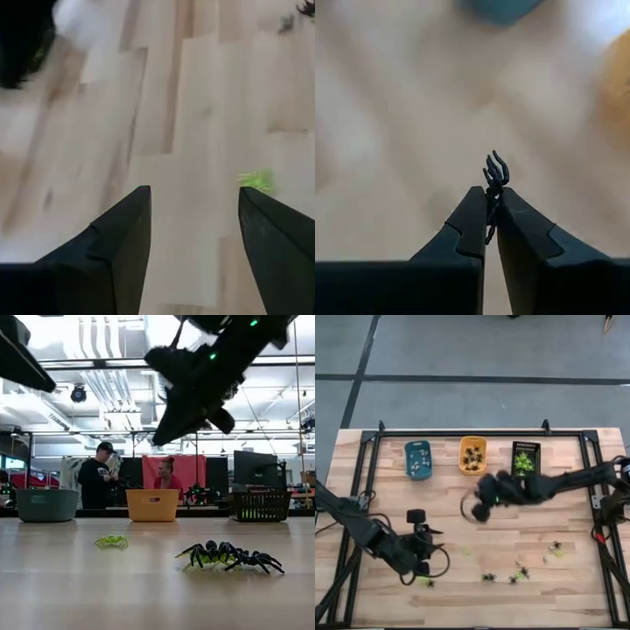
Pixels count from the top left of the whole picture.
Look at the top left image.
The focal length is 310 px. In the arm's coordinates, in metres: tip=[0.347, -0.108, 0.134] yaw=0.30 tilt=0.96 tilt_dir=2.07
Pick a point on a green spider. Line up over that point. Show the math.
Green spider: pixel (256, 179)
Where the gripper would land: (235, 276)
Error right in the picture ≈ 0.025 m
Error up in the picture ≈ 0.074 m
Picture right, in the arm's axes = (cos(yaw), sin(yaw)) = (cos(0.30), sin(0.30)) = (0.955, 0.296)
Picture up, in the arm's axes = (-sin(yaw), cos(yaw)) = (-0.296, 0.955)
Move = error right × picture right + error up × picture up = 0.025 × (0.955, 0.296) + 0.074 × (-0.296, 0.955) = (0.002, 0.078) m
New position = tip + move = (0.347, -0.108) + (0.002, 0.078) = (0.349, -0.030) m
Distance to move = √(0.002² + 0.078²) = 0.078 m
Lined up already (within 0.02 m)? 0.078 ≥ 0.02, so no
